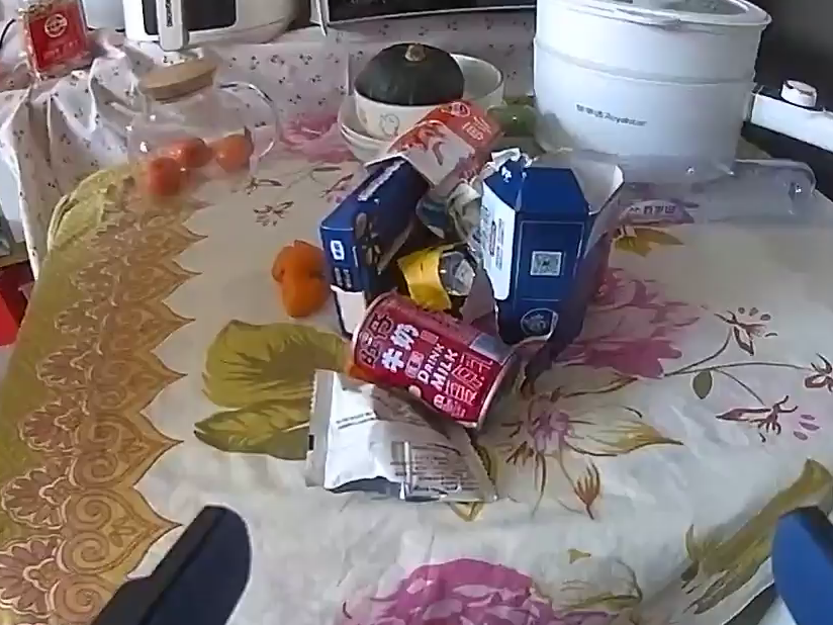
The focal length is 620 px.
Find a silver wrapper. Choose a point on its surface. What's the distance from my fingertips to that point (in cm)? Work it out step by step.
Where the fingertips would meet: pixel (507, 499), depth ≈ 13.1 cm
Silver wrapper: pixel (390, 450), depth ≈ 30.9 cm
Forward = object depth − fingertip depth = 30.9 − 13.1 = 17.8 cm
Right of the fingertips ≈ -6.0 cm
Down from the fingertips ≈ 2.3 cm
Total distance = √(forward² + right² + down²) = √(17.8² + (-6.0)² + 2.3²) = 18.9 cm
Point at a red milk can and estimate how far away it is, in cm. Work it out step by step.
Position in the image: (433, 364)
Opposite edges: (358, 325), (501, 390)
Span in the image = √((501 − 358)² + (390 − 325)²) = 157 px
Real span ≈ 8.7 cm
Depth = focal length × real span ÷ span in the image = 620 × 8.7 ÷ 157 = 34.4 cm
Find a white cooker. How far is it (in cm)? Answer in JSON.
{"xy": [648, 66], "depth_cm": 48.0}
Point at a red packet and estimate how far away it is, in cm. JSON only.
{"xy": [451, 137], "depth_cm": 45.4}
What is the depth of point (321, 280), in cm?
42.5
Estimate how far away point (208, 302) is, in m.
0.435
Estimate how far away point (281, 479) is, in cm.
32.1
